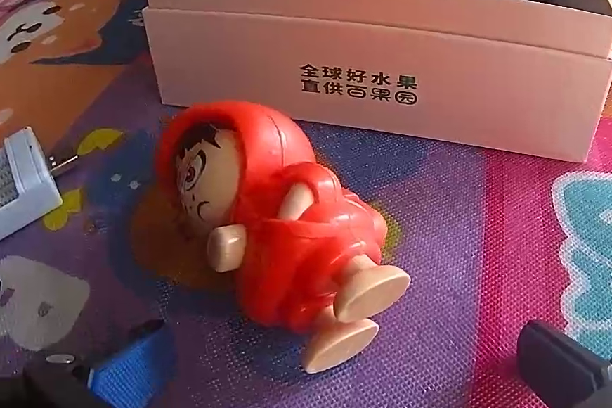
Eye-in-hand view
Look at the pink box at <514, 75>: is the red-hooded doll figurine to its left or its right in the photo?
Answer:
left
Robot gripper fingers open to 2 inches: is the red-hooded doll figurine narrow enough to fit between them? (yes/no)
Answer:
Yes
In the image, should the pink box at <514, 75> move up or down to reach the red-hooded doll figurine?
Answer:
down
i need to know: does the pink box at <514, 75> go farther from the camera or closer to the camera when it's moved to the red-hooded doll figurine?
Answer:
closer
